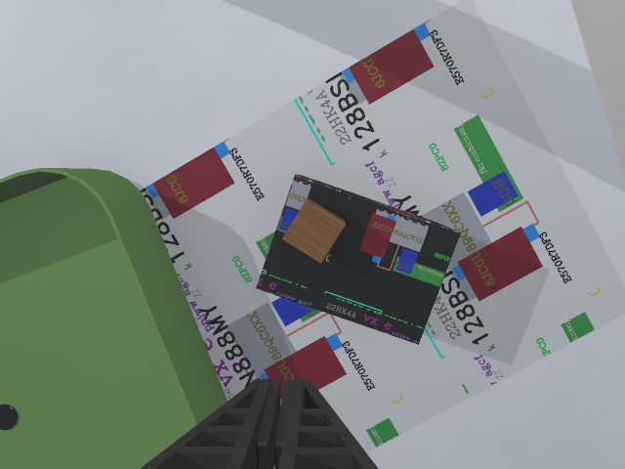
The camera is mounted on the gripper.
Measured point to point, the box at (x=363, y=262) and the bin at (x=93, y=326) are 21.7 centimetres apart.
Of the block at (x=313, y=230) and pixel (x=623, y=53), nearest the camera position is the block at (x=313, y=230).
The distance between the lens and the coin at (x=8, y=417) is 44.7 centimetres.
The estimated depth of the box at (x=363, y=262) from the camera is 35.6 centimetres.
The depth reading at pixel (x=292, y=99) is 42.4 centimetres.
